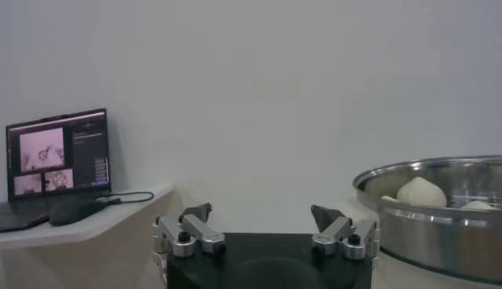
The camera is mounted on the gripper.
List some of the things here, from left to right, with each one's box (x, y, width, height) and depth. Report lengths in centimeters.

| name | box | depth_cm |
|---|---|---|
| black laptop | [0, 108, 111, 124] | 80.5 |
| black computer mouse | [49, 199, 61, 27] | 50.8 |
| metal steamer pot | [353, 155, 149, 129] | 26.4 |
| white steamed bun | [397, 177, 50, 30] | 43.8 |
| white steamed bun | [460, 201, 37, 9] | 41.7 |

